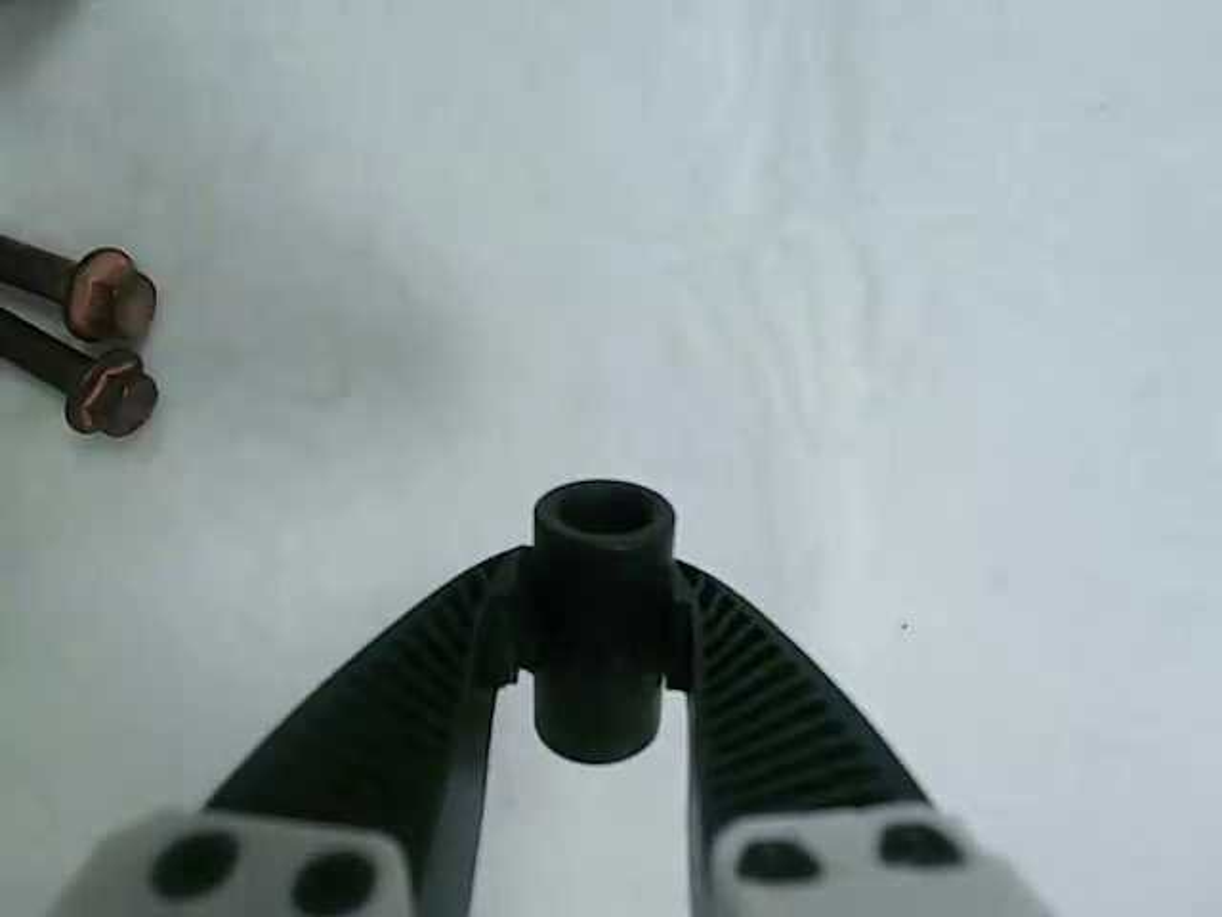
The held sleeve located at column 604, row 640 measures 2.0 cm across.
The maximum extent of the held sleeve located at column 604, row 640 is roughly 4.3 cm.
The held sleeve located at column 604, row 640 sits 12.0 cm from the camera.
